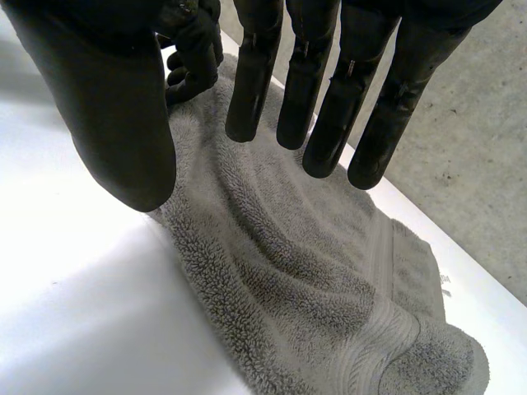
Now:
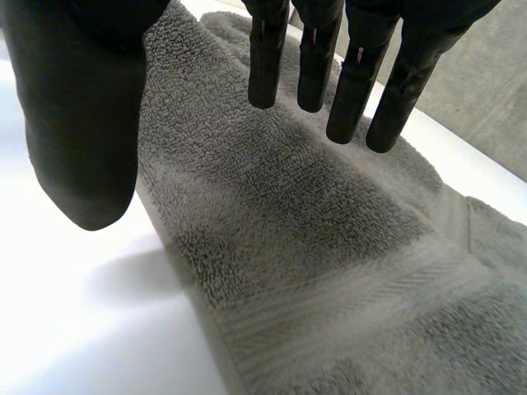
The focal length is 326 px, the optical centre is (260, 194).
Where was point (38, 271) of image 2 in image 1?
out of view
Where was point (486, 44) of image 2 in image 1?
hidden
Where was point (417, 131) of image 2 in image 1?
hidden
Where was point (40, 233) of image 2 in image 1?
out of view
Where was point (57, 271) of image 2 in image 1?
out of view
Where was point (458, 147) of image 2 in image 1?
hidden
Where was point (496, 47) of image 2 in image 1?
hidden
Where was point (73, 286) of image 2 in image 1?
out of view
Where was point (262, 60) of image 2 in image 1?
moved
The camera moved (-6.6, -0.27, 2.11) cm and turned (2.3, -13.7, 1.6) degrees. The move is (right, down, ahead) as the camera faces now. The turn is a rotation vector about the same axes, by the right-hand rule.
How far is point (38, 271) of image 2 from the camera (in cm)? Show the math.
In image 1: out of view, so can't triangulate
Depth ≈ 13.8 cm
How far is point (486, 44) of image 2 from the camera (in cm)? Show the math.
In image 1: hidden, so can't triangulate
Depth ≈ 57.7 cm
